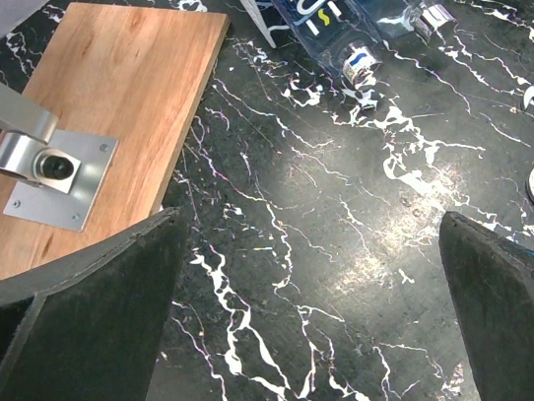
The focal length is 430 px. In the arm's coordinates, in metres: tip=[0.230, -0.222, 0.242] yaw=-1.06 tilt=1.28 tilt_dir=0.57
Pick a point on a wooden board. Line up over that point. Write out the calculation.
Wooden board: pixel (121, 75)
Where the gripper would land: (361, 294)
Gap right in the image ~ -0.258 m
Gap up in the image ~ 0.237 m
Image right, in the arm's axes = (cos(yaw), sin(yaw)) = (cos(-1.06), sin(-1.06)) = (0.489, -0.872)
Image up, in the arm's axes = (-sin(yaw), cos(yaw)) = (0.872, 0.489)
Move = gap right * image right + gap up * image up = -0.258 * (0.489, -0.872) + 0.237 * (0.872, 0.489) = (0.081, 0.341) m
Goal = tip + move = (0.230, -0.222) + (0.081, 0.341) = (0.311, 0.119) m
Distance to move = sqrt(0.081**2 + 0.341**2) = 0.350 m
Lined up already (within 0.02 m)? 0.350 >= 0.02, so no
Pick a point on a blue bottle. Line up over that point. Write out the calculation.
Blue bottle: pixel (336, 33)
Where the gripper would land: (361, 294)
Gap right in the image ~ -0.009 m
Gap up in the image ~ 0.211 m
Image right, in the arm's axes = (cos(yaw), sin(yaw)) = (cos(-1.06), sin(-1.06)) = (0.489, -0.872)
Image up, in the arm's axes = (-sin(yaw), cos(yaw)) = (0.872, 0.489)
Move = gap right * image right + gap up * image up = -0.009 * (0.489, -0.872) + 0.211 * (0.872, 0.489) = (0.180, 0.111) m
Goal = tip + move = (0.230, -0.222) + (0.180, 0.111) = (0.410, -0.111) m
Distance to move = sqrt(0.180**2 + 0.111**2) = 0.211 m
Lined up already (within 0.02 m)? 0.211 >= 0.02, so no
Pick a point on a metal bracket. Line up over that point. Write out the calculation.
Metal bracket: pixel (39, 204)
Where the gripper would land: (361, 294)
Gap right in the image ~ -0.320 m
Gap up in the image ~ 0.089 m
Image right, in the arm's axes = (cos(yaw), sin(yaw)) = (cos(-1.06), sin(-1.06)) = (0.489, -0.872)
Image up, in the arm's axes = (-sin(yaw), cos(yaw)) = (0.872, 0.489)
Move = gap right * image right + gap up * image up = -0.320 * (0.489, -0.872) + 0.089 * (0.872, 0.489) = (-0.079, 0.323) m
Goal = tip + move = (0.230, -0.222) + (-0.079, 0.323) = (0.151, 0.101) m
Distance to move = sqrt((-0.079)**2 + 0.323**2) = 0.333 m
Lined up already (within 0.02 m)? 0.333 >= 0.02, so no
